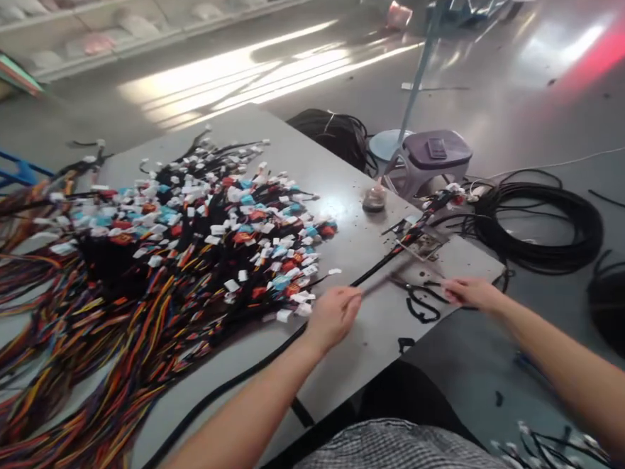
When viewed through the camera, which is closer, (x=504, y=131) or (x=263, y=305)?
(x=263, y=305)

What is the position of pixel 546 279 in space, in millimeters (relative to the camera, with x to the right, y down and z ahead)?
(1335, 340, 1124)

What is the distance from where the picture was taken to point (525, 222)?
125.3cm

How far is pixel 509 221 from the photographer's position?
1255mm

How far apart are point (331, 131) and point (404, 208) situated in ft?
4.149

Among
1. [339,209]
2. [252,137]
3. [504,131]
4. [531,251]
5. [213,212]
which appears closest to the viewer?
[213,212]

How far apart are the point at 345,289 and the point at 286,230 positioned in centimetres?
24.9

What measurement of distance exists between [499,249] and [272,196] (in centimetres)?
138.7

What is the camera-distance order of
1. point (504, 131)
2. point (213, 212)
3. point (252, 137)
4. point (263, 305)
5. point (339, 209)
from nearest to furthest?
point (263, 305) < point (213, 212) < point (339, 209) < point (252, 137) < point (504, 131)

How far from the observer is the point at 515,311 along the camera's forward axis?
309 mm

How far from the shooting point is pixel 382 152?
1534 mm

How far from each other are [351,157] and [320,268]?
4.092 ft

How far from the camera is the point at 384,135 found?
1513mm

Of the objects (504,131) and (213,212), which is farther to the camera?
(504,131)

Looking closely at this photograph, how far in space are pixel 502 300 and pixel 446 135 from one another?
42.53 inches

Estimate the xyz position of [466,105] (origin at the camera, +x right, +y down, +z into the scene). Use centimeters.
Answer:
(135.3, -150.8, 183.2)

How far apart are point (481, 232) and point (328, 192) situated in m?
1.168

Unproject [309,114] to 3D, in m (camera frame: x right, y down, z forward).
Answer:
(-0.019, -1.177, 1.679)

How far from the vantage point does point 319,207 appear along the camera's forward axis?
68.6cm

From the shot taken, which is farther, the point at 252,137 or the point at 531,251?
the point at 531,251

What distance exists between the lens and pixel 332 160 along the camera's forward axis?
73.8cm

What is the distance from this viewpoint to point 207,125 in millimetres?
891

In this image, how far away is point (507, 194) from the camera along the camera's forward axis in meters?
1.291
